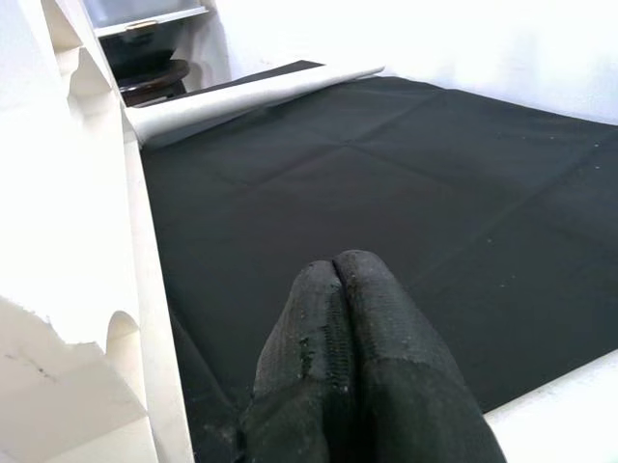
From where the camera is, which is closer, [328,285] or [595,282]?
[328,285]

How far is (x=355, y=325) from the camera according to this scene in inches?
2.67

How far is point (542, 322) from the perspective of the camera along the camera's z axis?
0.839 ft

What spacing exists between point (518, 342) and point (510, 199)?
176 millimetres

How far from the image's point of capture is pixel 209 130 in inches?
25.79

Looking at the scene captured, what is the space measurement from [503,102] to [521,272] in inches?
14.78

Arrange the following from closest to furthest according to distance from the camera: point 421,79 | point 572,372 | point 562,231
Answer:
point 572,372, point 562,231, point 421,79

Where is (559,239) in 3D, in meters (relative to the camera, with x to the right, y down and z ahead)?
(0.202, 0.008, 0.320)

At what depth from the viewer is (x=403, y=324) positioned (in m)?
0.06

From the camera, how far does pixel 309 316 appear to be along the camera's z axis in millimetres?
69

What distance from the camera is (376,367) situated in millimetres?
61

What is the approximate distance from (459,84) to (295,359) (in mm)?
725

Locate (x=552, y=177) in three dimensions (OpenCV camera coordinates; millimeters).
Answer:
(244, -53, 397)

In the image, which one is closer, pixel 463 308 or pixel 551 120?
pixel 463 308

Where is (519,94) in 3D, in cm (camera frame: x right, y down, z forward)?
(30.9, -20.4, 58.4)

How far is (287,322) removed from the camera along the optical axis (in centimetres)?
7.1

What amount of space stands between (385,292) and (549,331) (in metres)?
0.23

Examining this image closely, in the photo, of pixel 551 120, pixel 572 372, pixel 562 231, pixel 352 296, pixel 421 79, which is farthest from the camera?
pixel 421 79

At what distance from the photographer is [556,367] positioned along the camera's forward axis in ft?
0.74

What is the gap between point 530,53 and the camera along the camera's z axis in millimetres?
549

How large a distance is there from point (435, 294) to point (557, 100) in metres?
0.42

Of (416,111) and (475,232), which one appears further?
(416,111)
